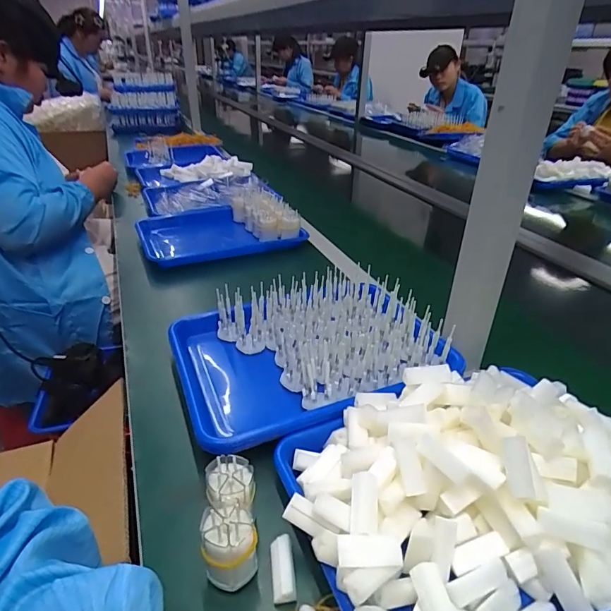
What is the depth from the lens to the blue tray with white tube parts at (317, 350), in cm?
55.1
